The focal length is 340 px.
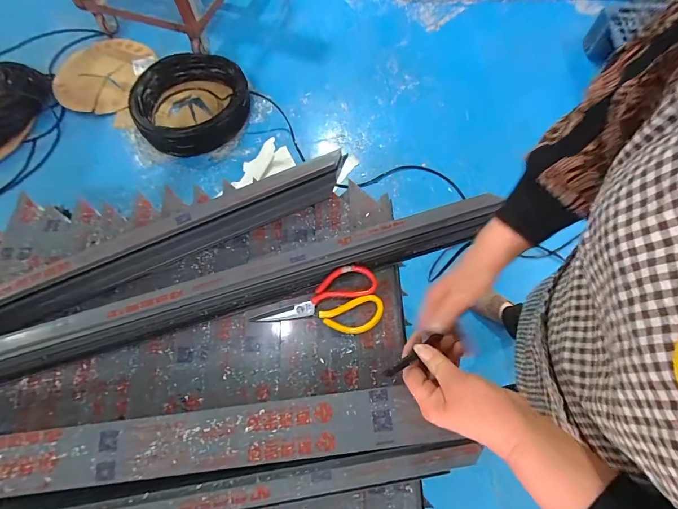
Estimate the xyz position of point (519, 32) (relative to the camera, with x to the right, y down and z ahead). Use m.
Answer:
(0.856, -1.054, 1.615)

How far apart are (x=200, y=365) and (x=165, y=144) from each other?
3.535 feet

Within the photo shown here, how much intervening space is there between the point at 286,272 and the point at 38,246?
0.470 metres

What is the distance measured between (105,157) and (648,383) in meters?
1.637

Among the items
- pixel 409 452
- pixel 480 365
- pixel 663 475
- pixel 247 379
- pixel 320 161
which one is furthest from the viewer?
pixel 480 365

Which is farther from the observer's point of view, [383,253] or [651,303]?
[383,253]

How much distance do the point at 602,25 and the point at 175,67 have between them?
182.1cm

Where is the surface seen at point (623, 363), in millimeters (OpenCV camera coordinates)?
(177, 68, 211)

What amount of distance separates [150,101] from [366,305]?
140.2cm

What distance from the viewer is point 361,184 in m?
1.332

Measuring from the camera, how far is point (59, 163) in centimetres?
127.2

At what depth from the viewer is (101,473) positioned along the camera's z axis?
423 millimetres

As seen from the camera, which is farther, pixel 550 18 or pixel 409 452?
pixel 550 18

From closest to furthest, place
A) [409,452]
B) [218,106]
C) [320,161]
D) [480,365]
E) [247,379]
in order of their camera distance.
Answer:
[409,452]
[247,379]
[320,161]
[480,365]
[218,106]

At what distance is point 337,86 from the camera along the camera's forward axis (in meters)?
1.538

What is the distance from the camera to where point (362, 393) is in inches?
17.68

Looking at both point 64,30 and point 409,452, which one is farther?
point 64,30

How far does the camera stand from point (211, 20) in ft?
5.021

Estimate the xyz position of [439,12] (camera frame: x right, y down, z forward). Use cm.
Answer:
(49.2, -118.1, 166.2)

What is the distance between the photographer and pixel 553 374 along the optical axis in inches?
13.97

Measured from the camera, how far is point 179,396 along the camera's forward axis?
516mm

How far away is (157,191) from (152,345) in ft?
3.384

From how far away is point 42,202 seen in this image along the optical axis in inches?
50.56
